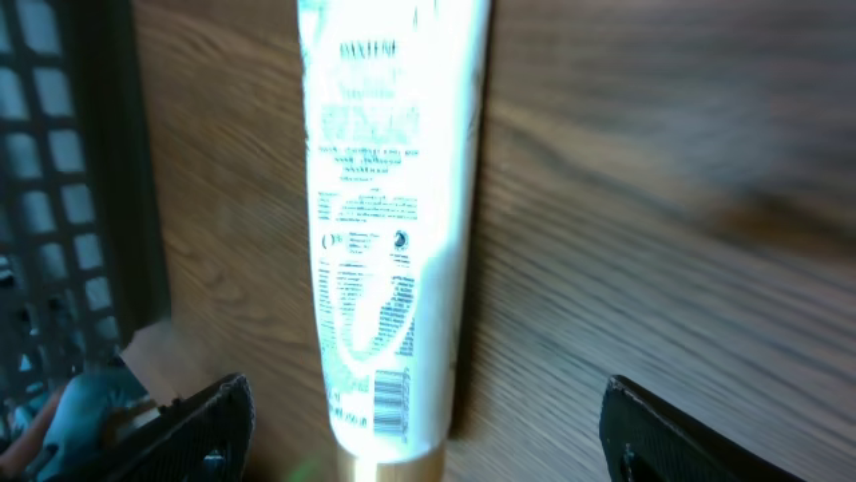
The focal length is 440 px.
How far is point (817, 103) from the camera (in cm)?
10.0
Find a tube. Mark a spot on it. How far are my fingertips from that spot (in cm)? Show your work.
Where the fingertips would meet: pixel (423, 398), depth ≈ 9.5 cm
Tube: pixel (393, 51), depth ≈ 13.9 cm
Forward = object depth − fingertip depth = 13.9 − 9.5 = 4.4 cm
Right of the fingertips ≈ -1.0 cm
Down from the fingertips ≈ -9.5 cm
Total distance = √(forward² + right² + down²) = √(4.4² + (-1.0)² + (-9.5)²) = 10.5 cm
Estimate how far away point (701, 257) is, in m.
0.12
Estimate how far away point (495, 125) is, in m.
0.15
